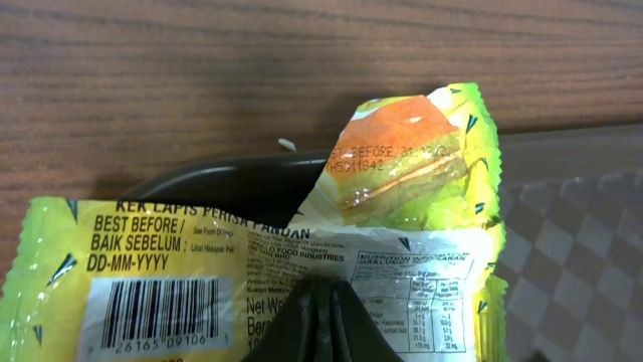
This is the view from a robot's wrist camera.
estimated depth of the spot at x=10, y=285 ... 73 millimetres
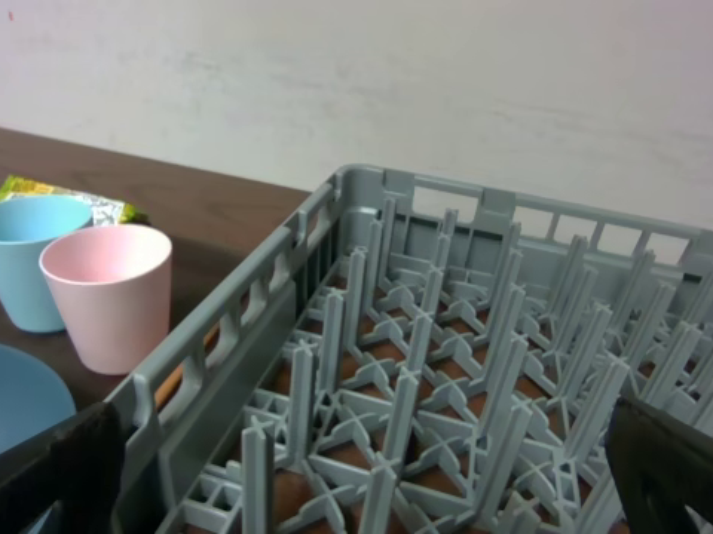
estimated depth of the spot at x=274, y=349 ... 335 millimetres
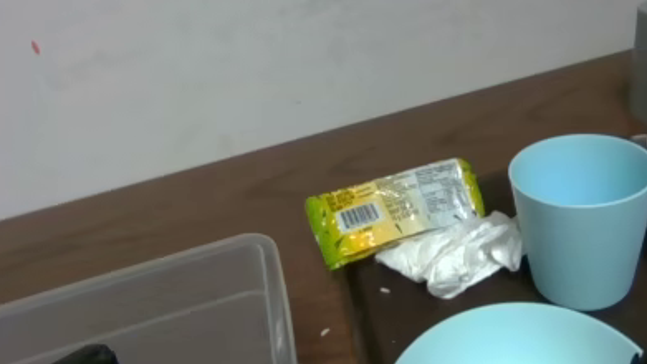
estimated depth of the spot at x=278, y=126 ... 613 millimetres
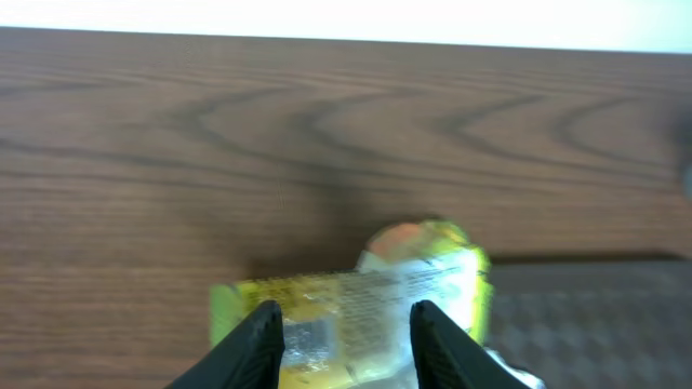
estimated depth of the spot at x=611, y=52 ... 342 millimetres
